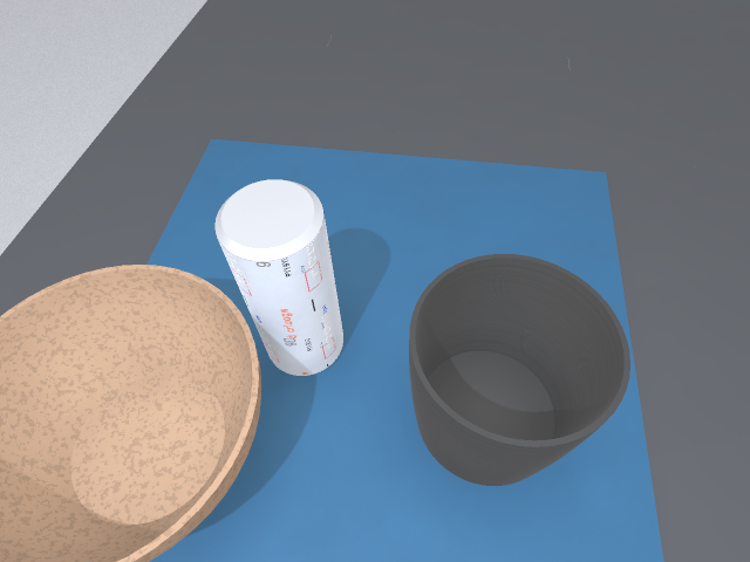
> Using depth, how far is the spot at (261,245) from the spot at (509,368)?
7.4 inches
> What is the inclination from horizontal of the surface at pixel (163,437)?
0°
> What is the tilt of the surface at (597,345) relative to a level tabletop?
88°
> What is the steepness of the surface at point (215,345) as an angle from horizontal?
60°
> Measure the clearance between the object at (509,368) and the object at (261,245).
2.0 inches
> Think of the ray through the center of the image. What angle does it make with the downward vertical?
35°
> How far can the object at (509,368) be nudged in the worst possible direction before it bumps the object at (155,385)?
3.0 inches
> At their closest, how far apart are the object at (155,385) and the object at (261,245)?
0.2 inches
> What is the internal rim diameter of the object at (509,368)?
3.8 inches
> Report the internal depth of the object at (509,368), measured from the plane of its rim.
3.7 inches
